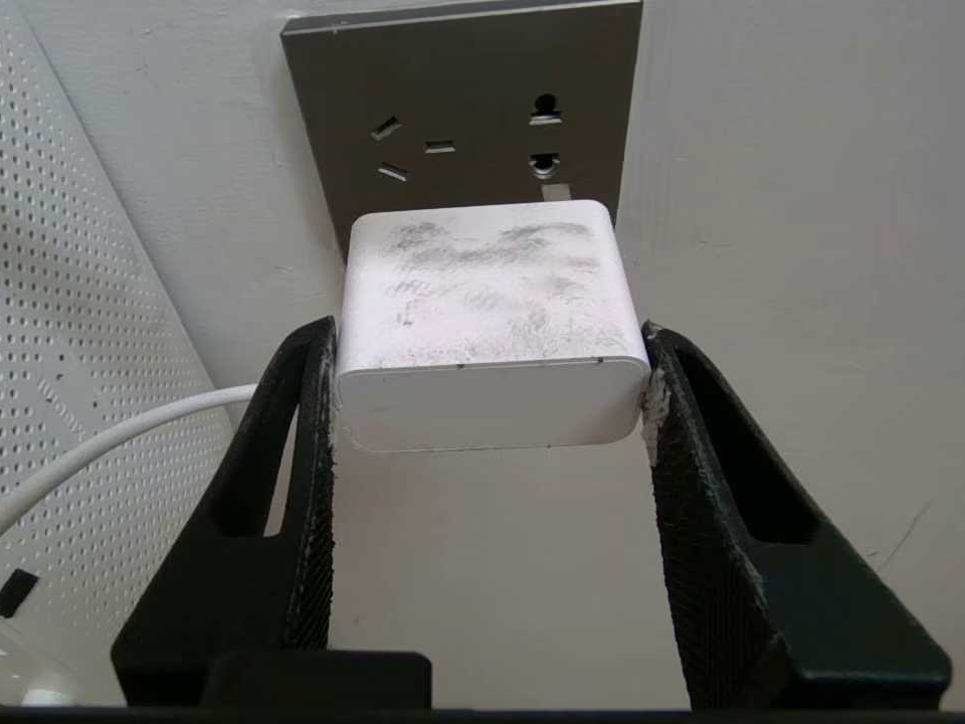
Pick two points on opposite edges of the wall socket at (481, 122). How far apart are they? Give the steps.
True span ≈ 7.9 cm
Edge pixels: (309, 138), (629, 110)
Apparent span = sqrt((629 - 309)^2 + (138 - 110)^2) = 321 px
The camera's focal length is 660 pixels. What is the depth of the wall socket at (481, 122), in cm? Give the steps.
Depth = focal length * true span / apparent span = 660 * 7.9 / 321 = 16.2 cm
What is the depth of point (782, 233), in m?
0.191
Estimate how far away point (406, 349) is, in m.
0.125
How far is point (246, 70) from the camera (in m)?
0.161
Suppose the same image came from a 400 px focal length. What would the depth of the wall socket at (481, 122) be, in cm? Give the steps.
Depth = focal length * true span / apparent span = 400 * 7.9 / 321 = 9.8 cm
